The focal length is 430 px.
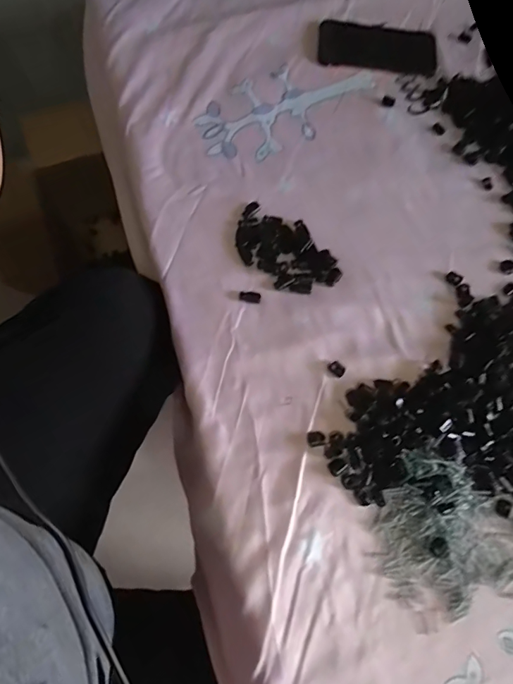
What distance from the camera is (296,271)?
1.443 ft

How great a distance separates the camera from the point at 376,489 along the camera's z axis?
36.9 cm

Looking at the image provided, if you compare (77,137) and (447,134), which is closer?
(447,134)

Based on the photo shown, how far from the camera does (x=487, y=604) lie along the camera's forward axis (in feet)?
1.140

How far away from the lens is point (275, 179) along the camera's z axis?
475 mm

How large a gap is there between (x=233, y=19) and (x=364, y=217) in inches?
12.80

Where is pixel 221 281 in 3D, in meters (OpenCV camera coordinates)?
(-0.035, -0.060, 0.428)

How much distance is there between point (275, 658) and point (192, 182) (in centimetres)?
44.6

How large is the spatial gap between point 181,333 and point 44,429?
0.494ft

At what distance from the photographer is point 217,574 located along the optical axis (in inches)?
14.44

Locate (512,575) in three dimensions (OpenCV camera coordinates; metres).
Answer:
(0.211, 0.192, 0.354)

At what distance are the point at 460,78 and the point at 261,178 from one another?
0.949 feet

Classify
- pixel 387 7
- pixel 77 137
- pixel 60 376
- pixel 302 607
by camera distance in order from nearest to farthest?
pixel 302 607
pixel 60 376
pixel 387 7
pixel 77 137

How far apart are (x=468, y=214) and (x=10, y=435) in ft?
1.665

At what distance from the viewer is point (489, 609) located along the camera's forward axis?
0.346 metres

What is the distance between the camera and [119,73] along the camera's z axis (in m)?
0.509

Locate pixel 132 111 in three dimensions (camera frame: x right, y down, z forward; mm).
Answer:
(-142, -265, 493)

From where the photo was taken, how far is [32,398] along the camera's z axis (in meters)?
0.386

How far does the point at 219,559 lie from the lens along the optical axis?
0.362m

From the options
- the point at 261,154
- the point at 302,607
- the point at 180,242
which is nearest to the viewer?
the point at 302,607

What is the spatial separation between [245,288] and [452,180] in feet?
0.891

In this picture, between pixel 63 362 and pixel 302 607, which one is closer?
pixel 302 607

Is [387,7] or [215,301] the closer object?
[215,301]
